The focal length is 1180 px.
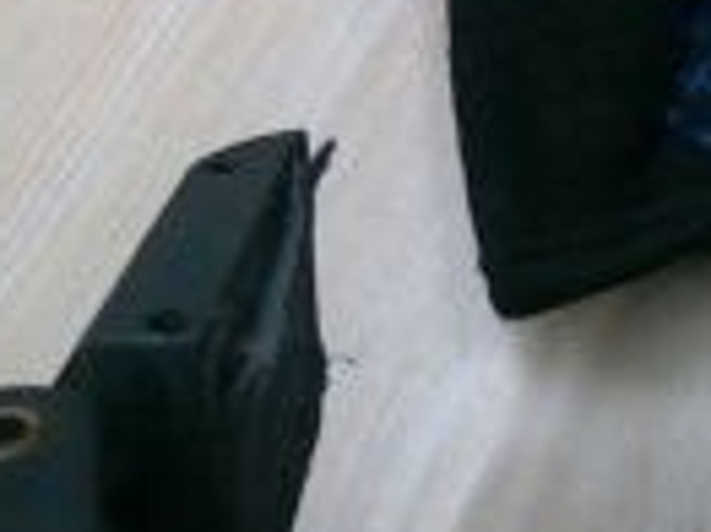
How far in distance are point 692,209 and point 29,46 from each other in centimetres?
10.6

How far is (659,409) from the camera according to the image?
135 millimetres

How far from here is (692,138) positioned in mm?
138

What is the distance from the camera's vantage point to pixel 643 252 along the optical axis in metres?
0.133

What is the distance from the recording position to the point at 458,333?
0.478 ft

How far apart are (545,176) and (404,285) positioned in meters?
0.024

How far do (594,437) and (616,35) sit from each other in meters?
0.049

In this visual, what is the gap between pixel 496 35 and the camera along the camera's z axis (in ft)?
0.488

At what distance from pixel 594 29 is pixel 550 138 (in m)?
0.016

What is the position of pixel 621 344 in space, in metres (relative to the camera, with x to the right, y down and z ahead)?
(0.032, 0.009, 0.139)

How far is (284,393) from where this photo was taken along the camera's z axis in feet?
0.300

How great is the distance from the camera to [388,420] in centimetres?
14.4

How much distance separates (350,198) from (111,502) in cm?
8.7

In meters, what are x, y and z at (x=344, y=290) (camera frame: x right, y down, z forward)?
(-0.001, 0.003, 0.152)

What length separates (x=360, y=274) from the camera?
0.153 meters

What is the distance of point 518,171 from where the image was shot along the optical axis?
0.462 ft

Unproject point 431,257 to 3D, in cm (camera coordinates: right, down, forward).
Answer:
(1.0, -0.1, 15.1)
